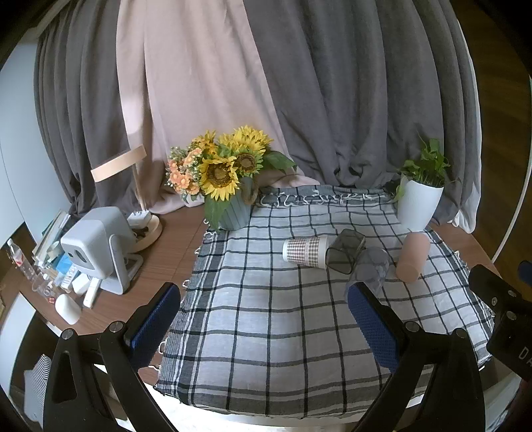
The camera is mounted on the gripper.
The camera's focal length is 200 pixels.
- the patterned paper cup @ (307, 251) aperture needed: 58 millimetres
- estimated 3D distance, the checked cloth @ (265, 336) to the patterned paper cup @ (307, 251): 189 millimetres
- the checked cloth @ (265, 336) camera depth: 317 millimetres
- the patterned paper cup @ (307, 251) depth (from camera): 410 millimetres
